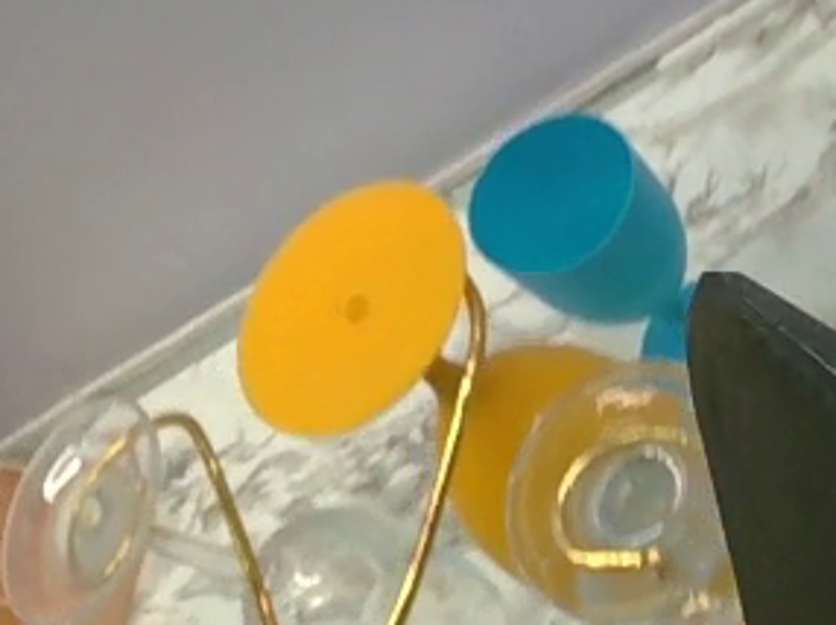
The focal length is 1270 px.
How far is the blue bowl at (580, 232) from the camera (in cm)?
57.5
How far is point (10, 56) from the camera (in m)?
0.733
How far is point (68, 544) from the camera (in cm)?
36.8
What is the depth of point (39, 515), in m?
0.379
